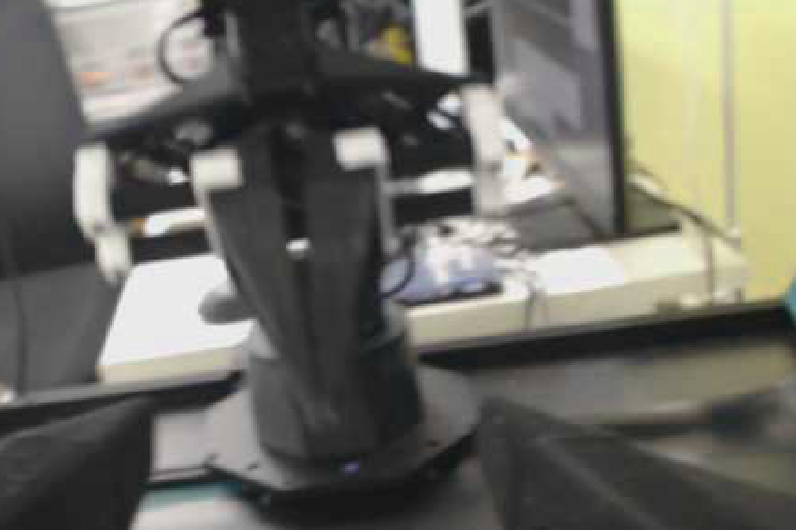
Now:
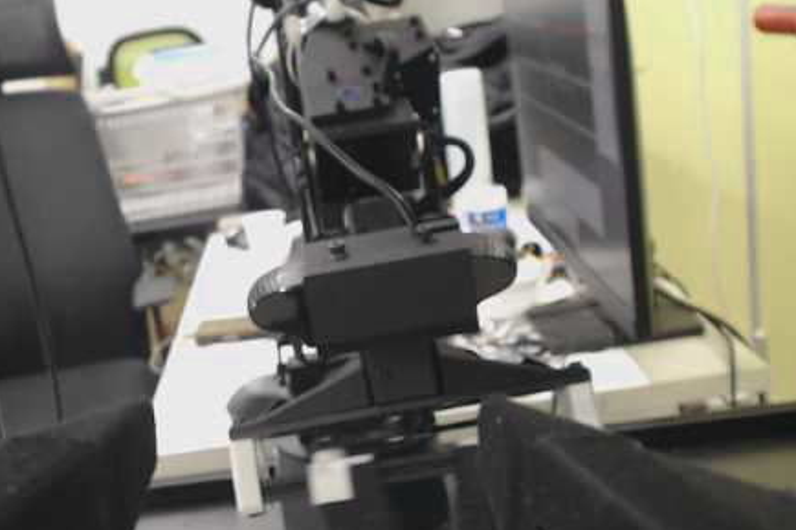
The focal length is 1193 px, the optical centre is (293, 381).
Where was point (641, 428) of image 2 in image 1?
[615, 327]
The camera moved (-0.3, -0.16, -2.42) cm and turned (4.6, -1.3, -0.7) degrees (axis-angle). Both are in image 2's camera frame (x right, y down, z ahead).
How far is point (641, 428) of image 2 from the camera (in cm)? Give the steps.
Match in image 1: (615, 327)
Lens distortion: small
Corrected for the turn = (615, 327) rotated by (-4.6, 1.3, 0.7) degrees = (644, 427)
Shift in x = 644 - 641 = 3 px, too small to triangulate
Depth ≈ 91.9 cm
